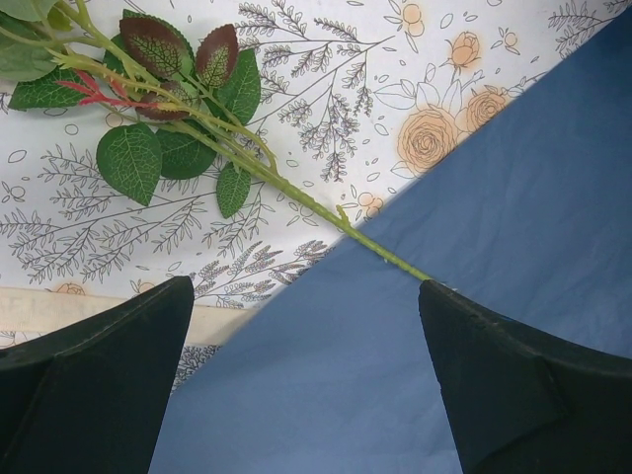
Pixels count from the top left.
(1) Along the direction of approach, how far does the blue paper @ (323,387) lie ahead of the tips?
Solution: Roughly 9 mm.
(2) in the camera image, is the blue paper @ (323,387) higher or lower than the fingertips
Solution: Lower.
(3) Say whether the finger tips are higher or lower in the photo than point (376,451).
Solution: Higher.
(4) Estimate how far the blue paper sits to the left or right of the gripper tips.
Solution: 12 mm right.
